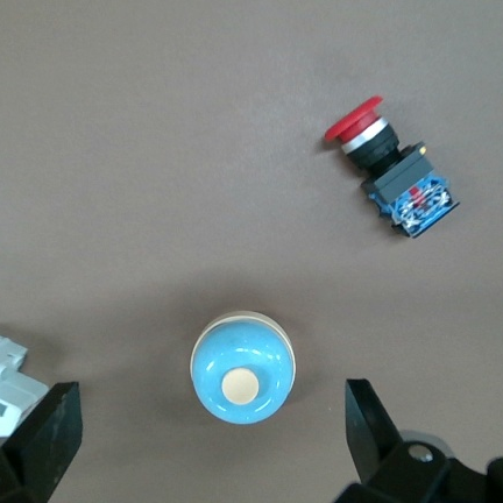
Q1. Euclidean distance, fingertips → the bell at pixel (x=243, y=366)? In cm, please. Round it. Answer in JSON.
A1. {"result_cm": 8}

